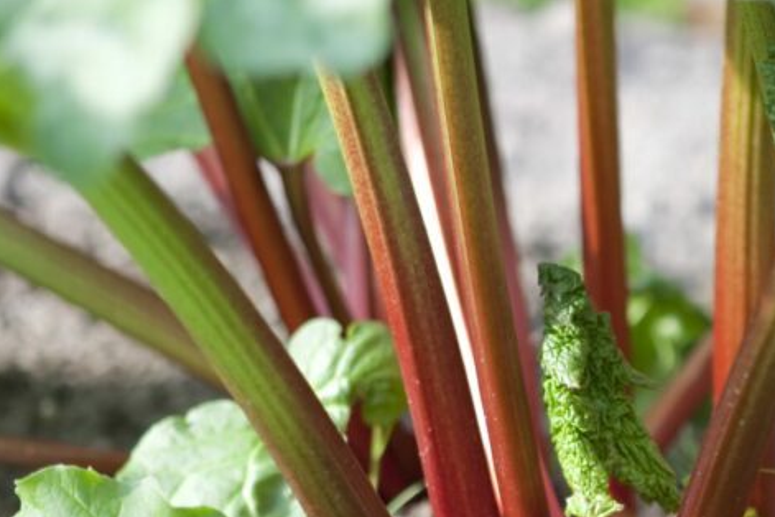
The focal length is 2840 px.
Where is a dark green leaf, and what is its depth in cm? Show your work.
Location: (594, 405)
Endpoints: (552, 264), (619, 509)
Size in the image = sqrt((619 - 552)^2 + (509 - 264)^2) = 254 px
Actual size ≈ 9.6 cm
Distance = focal length * actual size / size in the image = 2840 * 9.6 / 254 = 107.3 cm
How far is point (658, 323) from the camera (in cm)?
159.2
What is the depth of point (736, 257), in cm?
123.4
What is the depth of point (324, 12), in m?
0.815
